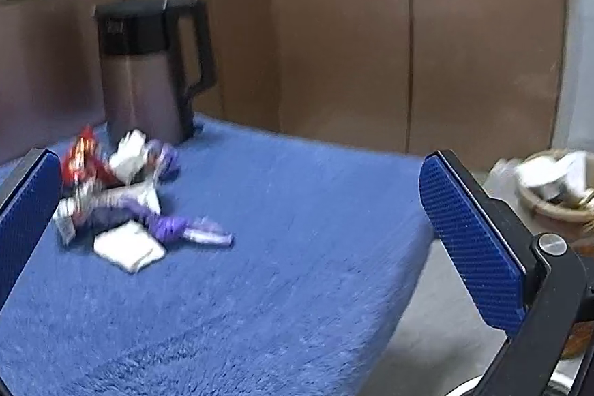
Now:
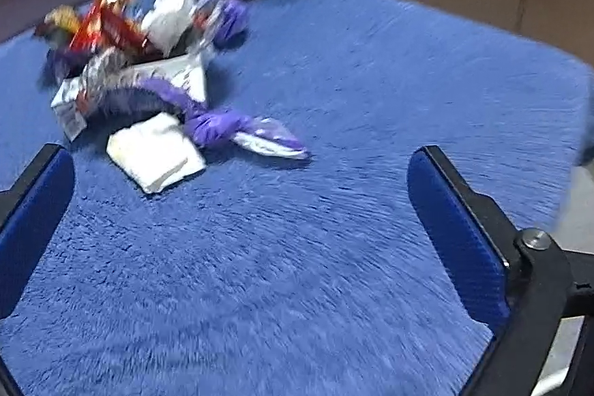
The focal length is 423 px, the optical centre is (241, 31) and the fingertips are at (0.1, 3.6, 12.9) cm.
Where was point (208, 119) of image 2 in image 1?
[165, 221]
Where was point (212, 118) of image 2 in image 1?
[167, 221]
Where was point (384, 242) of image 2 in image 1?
[288, 282]
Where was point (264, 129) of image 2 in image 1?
[203, 226]
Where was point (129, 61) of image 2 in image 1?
[104, 187]
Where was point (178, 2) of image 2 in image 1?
[137, 147]
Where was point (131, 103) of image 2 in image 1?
[108, 216]
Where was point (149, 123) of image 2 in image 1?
[121, 228]
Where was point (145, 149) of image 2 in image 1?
[123, 244]
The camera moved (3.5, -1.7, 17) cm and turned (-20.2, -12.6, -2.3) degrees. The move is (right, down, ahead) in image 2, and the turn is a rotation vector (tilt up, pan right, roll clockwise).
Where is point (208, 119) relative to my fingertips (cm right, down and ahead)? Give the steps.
Match in image 1: (165, 221)
Lens distortion: too large to triangulate
Depth ≈ 30.1 cm
Right of the camera = (x − centre x) × depth ÷ focal length = (208 − 241) × 30.1 ÷ 423 = -2.3 cm
Down from the camera = (y − centre y) × depth ÷ focal length = (119 − 31) × 30.1 ÷ 423 = 6.3 cm
From the fingertips = (right, down, depth) − fingertips = (-2.3, 6.3, 30.1) − (0.1, 3.6, 12.9) = (-2.4, 2.7, 17.2) cm
Between the fingers? no
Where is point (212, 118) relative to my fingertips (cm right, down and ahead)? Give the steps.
Match in image 1: (167, 221)
Lens distortion: too large to triangulate
Depth ≈ 30.0 cm
Right of the camera = (x − centre x) × depth ÷ focal length = (212 − 241) × 30.0 ÷ 423 = -2.1 cm
Down from the camera = (y − centre y) × depth ÷ focal length = (118 − 31) × 30.0 ÷ 423 = 6.2 cm
From the fingertips = (right, down, depth) − fingertips = (-2.1, 6.2, 30.0) − (0.1, 3.6, 12.9) = (-2.2, 2.6, 17.1) cm
Between the fingers? no
